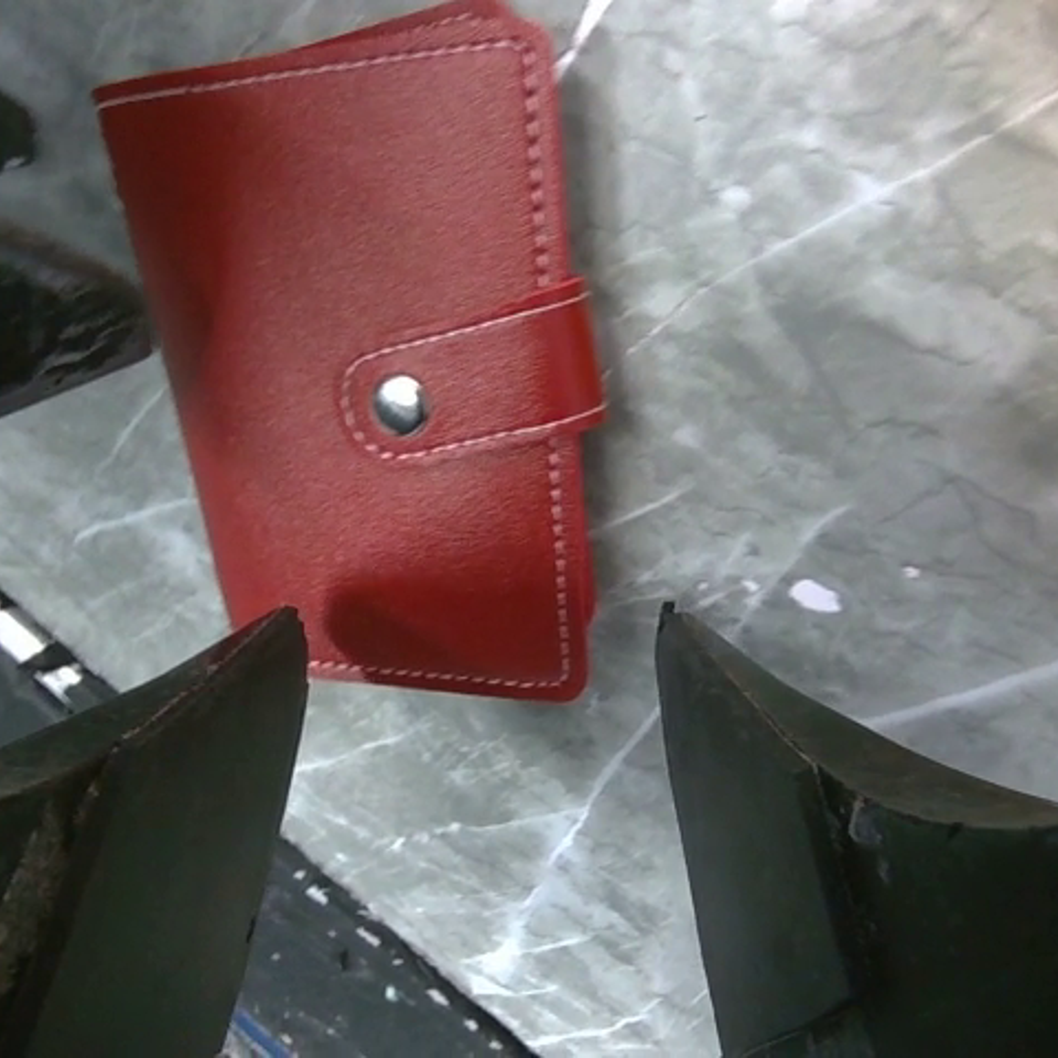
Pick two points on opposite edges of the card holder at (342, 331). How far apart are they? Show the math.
Physical size ≈ 10.5 cm
Edges: (315, 45), (471, 692)
Size in pixels = sqrt((471 - 315)^2 + (692 - 45)^2) = 666 px
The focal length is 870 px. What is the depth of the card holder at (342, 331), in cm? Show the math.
Distance = focal length * physical size / size in pixels = 870 * 10.5 / 666 = 13.7 cm
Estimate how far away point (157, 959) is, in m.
0.089
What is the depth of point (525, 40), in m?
0.115
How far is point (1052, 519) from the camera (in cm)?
12.9
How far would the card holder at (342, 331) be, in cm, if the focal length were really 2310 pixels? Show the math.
Distance = focal length * physical size / size in pixels = 2310 * 10.5 / 666 = 36.4 cm
